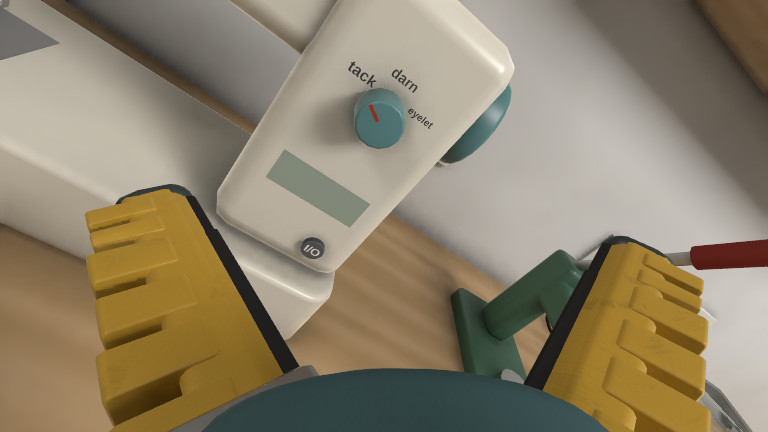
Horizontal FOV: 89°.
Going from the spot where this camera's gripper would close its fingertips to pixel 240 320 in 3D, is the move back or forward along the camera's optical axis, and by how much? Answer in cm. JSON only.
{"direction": "back", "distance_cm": 4.8}

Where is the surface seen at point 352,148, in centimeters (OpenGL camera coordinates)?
(-2.1, 4.4, -25.6)

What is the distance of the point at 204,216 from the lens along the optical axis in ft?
0.32

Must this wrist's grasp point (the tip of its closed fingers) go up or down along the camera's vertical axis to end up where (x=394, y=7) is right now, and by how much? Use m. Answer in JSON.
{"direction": "up", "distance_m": 0.123}

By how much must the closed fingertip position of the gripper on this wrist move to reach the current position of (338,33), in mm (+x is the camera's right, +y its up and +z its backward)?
(-30, 114, -103)

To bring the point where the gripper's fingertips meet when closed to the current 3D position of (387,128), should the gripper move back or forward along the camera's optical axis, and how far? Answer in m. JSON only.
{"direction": "forward", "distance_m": 0.108}

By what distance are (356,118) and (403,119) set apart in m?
0.03

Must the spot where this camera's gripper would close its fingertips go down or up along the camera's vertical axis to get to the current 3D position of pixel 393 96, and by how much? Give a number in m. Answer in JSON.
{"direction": "up", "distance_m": 0.081}

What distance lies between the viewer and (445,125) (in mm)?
248

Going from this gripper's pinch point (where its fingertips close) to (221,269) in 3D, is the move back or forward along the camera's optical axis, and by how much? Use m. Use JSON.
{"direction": "back", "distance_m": 0.037}

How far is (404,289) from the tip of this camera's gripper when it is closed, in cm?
42.1

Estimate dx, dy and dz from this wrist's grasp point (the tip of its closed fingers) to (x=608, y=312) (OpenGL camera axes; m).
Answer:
(0.043, -0.009, 0.035)

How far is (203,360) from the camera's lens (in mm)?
61

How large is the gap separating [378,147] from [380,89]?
0.03 metres

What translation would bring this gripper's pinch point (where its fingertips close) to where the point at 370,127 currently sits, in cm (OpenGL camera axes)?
(-1.2, 6.2, -10.8)

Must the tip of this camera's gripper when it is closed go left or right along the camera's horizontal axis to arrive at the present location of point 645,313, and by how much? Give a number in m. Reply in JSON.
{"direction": "right", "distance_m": 0.051}

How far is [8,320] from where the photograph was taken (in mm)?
235

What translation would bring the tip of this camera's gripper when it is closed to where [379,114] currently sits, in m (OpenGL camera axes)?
(-0.007, 0.068, -0.103)

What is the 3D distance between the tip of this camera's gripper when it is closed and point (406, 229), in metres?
0.54

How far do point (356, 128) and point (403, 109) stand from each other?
0.03 meters
